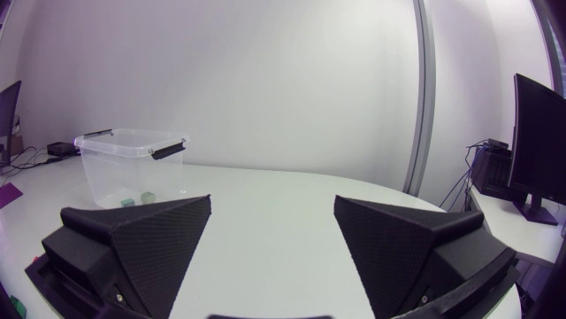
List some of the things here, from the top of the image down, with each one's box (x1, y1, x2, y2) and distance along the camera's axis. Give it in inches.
1. clear plastic storage box: [74, 129, 189, 208], 11.8 in
2. small green block: [141, 191, 156, 204], 12.8 in

